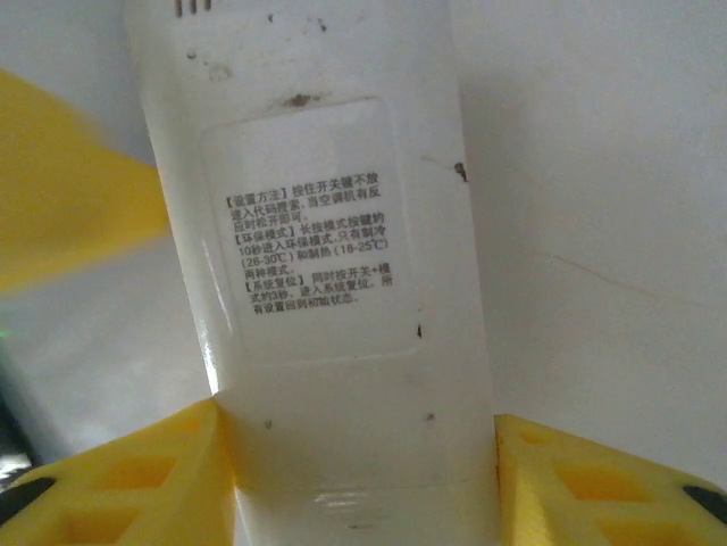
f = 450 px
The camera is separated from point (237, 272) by 7.7 centimetres.
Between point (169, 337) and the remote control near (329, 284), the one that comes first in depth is the remote control near (329, 284).
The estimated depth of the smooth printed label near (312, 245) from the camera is 7.4 centimetres.
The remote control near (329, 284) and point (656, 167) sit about 8.2 centimetres from each other.
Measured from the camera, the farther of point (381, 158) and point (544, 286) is point (544, 286).
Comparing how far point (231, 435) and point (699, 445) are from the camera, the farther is point (699, 445).
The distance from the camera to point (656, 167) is 10.1 centimetres.
